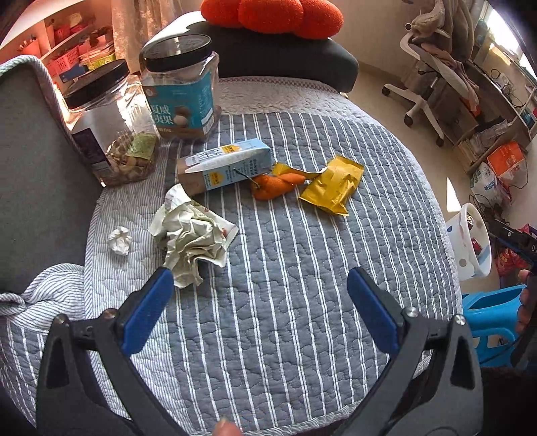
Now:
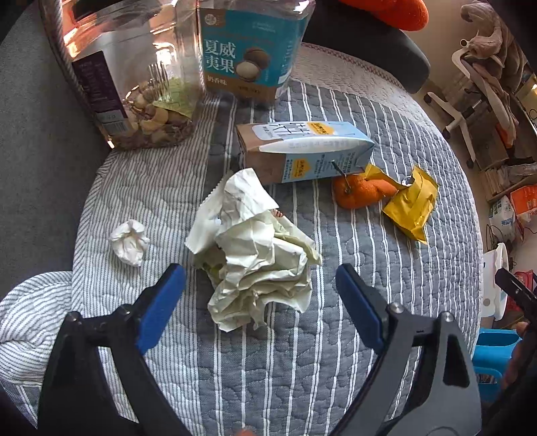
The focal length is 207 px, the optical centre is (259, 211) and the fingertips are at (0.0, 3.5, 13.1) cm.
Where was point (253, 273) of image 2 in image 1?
[183, 240]
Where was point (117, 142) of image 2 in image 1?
[107, 182]
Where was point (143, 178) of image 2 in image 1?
[126, 203]
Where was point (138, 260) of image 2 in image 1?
[125, 251]
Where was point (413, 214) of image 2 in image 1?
[329, 193]
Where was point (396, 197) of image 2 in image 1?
[311, 184]
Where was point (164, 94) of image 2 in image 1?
[131, 146]
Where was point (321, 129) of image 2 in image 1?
[230, 149]
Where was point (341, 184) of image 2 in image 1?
[252, 184]
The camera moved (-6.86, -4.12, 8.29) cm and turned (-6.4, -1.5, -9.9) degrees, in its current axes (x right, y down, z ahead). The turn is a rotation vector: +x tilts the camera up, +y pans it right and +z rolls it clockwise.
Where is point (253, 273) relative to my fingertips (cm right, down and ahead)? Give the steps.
Same point in image 1: (183, 240)
Lens distortion: small
Without the rotation = (183, 240) rotated by (6.4, 1.5, 9.9) degrees = (188, 204)
Disparity in y = 204 - 273 = -69 px
Pixels from centre = 204 - 211 = -7 px
Depth = (focal length * move down - pixels from centre * move ahead) / disparity = (207 * (-4.12) - (-7) * 8.29) / (-69) = (-852.84 - (-58.03)) / (-69) = -794.81 / (-69) = 11.5 cm
Right of the camera ~ -0.3 cm
Down from the camera ~ 3.6 cm
Offset = (right, down, depth) - fingertips = (-0.3, 3.6, 11.5) - (0.0, 3.5, 13.1) = (-0.3, 0.1, -1.6) cm
Between the fingers? yes
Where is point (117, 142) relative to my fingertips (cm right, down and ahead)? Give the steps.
Same point in image 1: (107, 182)
Lens distortion: too large to triangulate
Estimated depth ~ 16.2 cm
Right of the camera ~ -14.1 cm
Down from the camera ~ -6.8 cm
Offset = (right, down, depth) - fingertips = (-14.1, -6.8, 16.2) - (0.0, 3.5, 13.1) = (-14.1, -10.3, 3.1) cm
Between the fingers? no
